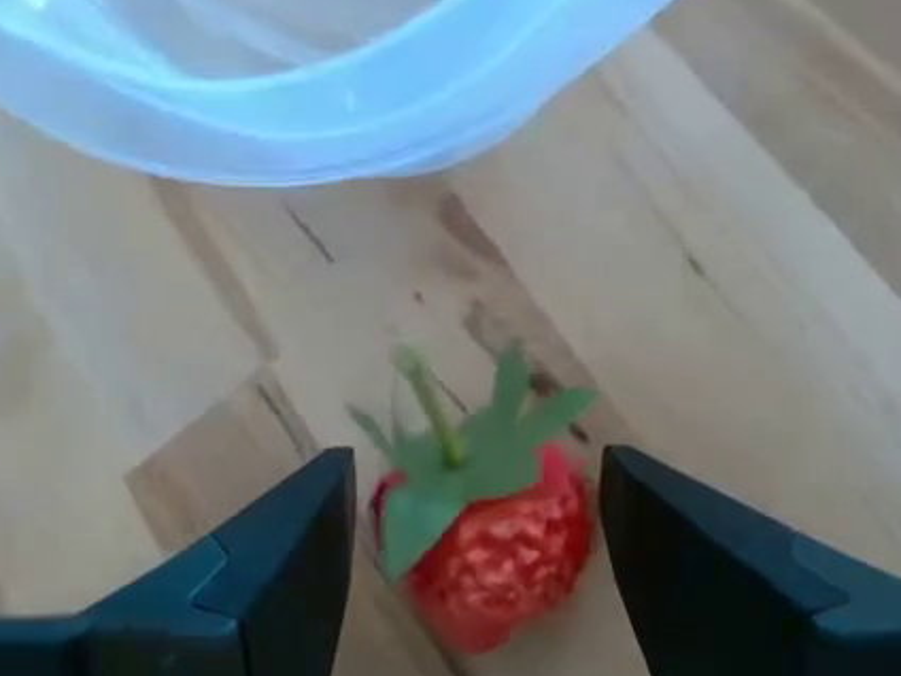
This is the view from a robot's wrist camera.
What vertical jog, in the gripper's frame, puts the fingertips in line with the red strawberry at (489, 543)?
0.7cm down in the tool frame.
